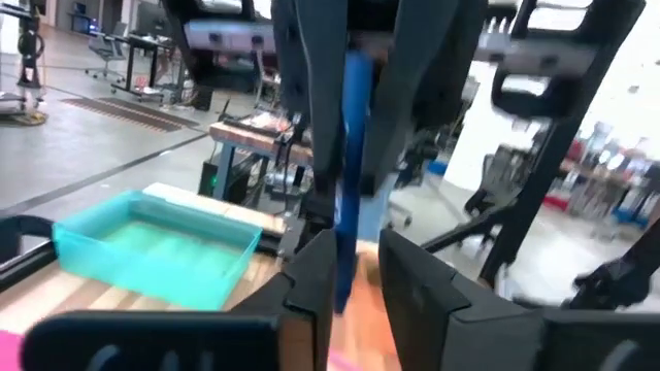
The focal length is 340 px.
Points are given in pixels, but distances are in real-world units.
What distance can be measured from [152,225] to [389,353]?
1.577 feet

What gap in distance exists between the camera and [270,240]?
68.2 cm

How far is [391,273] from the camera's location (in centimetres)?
8.8

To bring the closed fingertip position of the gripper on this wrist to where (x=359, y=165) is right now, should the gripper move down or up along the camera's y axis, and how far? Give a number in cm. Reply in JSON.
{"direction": "up", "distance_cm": 2.7}

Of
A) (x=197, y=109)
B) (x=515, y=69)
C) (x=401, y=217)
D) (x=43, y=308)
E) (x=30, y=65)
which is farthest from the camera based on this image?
(x=197, y=109)

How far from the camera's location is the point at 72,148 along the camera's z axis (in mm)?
3056

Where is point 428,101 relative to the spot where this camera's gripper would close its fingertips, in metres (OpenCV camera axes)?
(0.022, -0.048, 0.002)

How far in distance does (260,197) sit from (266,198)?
0.166 ft

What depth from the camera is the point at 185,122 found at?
16.302 ft

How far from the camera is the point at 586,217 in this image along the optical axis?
189.03 inches

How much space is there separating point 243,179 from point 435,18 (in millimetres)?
2320

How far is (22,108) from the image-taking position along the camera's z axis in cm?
339.3

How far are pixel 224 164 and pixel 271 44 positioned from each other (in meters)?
1.62

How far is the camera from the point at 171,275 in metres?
0.45

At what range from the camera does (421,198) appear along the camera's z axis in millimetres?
4309

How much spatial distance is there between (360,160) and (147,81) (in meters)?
6.02

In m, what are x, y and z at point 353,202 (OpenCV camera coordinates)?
(0.007, 0.005, 0.110)

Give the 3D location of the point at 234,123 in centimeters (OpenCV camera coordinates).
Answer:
(-53.5, -35.9, 182.9)

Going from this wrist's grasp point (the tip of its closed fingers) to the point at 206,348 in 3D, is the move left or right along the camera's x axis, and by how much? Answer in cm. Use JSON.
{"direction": "left", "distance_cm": 2.3}

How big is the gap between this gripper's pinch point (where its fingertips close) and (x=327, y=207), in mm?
531

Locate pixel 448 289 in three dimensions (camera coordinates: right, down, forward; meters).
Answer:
(0.023, 0.020, 0.067)

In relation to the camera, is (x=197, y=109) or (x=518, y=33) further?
(x=197, y=109)

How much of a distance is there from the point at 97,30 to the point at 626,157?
319.11 inches

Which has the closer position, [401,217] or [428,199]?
[401,217]

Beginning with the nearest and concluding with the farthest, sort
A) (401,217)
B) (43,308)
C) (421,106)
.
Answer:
(421,106), (43,308), (401,217)

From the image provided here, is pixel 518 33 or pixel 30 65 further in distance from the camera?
pixel 30 65

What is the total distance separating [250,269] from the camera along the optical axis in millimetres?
594
